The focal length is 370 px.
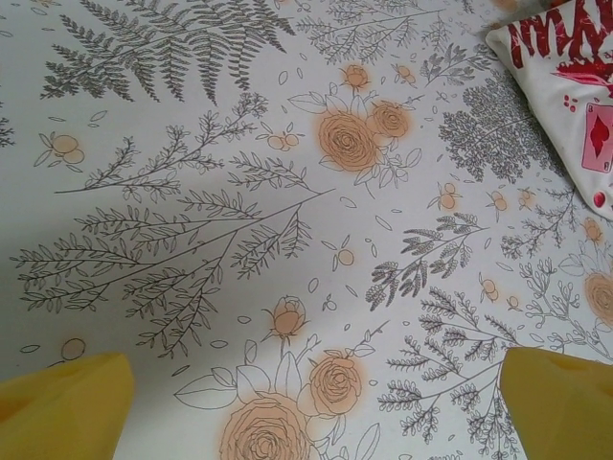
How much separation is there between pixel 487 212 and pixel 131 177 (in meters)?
0.222

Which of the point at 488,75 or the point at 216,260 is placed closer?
the point at 216,260

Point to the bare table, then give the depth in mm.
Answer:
[192,144], 197 mm

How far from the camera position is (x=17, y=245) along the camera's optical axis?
0.153 m

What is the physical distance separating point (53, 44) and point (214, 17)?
0.092 meters

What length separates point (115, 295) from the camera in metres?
0.159

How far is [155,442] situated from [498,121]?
1.027ft

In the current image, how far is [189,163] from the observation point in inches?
7.59

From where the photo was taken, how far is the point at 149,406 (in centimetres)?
14.9

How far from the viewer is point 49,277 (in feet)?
0.502

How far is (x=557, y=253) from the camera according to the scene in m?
0.267

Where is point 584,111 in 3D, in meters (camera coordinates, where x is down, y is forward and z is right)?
(-0.095, 0.296, 0.221)

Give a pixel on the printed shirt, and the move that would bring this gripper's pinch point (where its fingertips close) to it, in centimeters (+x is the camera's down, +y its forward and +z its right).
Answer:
(564, 97), offset (-14.3, 20.7, 20.6)

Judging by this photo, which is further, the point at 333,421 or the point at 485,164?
the point at 485,164

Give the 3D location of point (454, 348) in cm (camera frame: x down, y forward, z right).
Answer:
(6.6, 20.8, 8.1)

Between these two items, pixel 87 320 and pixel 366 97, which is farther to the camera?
pixel 366 97

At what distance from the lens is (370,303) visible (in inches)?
7.87

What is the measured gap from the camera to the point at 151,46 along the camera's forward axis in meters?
0.210

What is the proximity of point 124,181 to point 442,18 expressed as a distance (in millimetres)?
298
